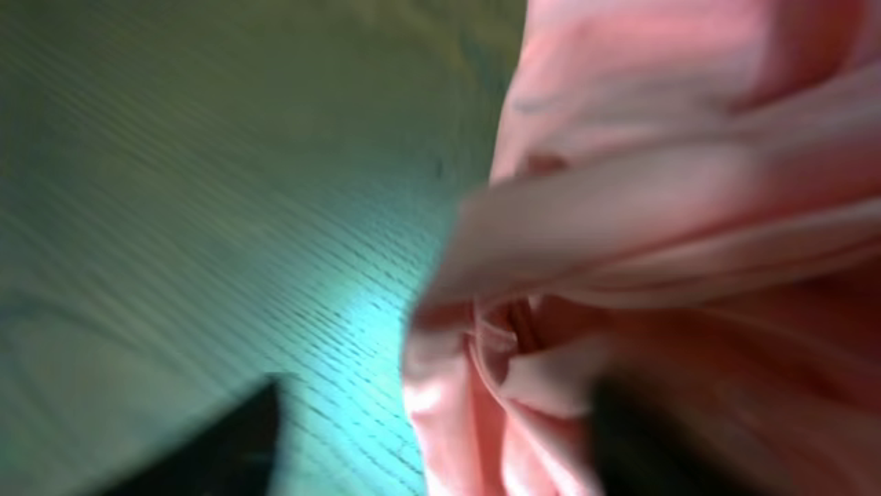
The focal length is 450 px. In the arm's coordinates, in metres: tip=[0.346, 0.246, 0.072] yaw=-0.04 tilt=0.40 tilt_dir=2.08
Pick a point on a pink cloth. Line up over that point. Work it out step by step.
Pink cloth: at (665, 248)
Going straight down, the gripper lands at: (482, 317)
Error right in the picture ~ 0.054 m
Error up in the picture ~ 0.031 m
Picture right, in the arm's axes = (cos(yaw), sin(yaw)) = (cos(-0.04), sin(-0.04)) = (0.999, -0.040)
Picture up, in the arm's axes = (-sin(yaw), cos(yaw)) = (0.040, 0.999)
Move = error right * picture right + error up * picture up = 0.054 * (0.999, -0.040) + 0.031 * (0.040, 0.999) = (0.055, 0.029) m
Goal = tip + move = (0.346, 0.246) + (0.055, 0.029) = (0.401, 0.275) m
Length of the move = sqrt(0.055**2 + 0.029**2) = 0.062 m
Lined up before moving (within 0.02 m)? 0.062 >= 0.02, so no
